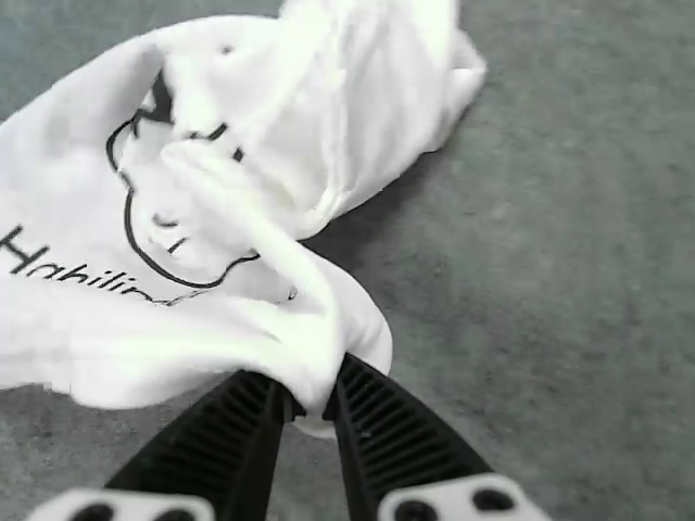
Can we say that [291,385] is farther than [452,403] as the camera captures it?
No

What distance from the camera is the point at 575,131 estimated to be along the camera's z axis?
222mm

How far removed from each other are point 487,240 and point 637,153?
7.7 centimetres

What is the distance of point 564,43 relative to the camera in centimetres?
22.2

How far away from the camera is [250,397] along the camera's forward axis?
0.101 metres

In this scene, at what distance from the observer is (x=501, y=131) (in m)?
0.223

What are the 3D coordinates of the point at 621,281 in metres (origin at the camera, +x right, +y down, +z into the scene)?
(0.126, 0.011, 0.221)

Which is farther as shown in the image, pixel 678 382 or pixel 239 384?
pixel 678 382

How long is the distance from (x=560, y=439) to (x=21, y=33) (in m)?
0.305

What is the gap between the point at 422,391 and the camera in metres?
0.222

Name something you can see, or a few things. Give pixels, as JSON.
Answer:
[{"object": "white shirt", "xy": [217, 217]}]

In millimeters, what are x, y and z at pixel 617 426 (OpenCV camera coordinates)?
(125, 75, 220)

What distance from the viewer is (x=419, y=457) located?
8.5cm

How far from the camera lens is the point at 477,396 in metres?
0.221

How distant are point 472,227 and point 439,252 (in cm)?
1.9

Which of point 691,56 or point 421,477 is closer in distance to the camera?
point 421,477

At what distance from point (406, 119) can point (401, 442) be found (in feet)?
0.438

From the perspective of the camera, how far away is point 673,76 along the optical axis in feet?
0.726
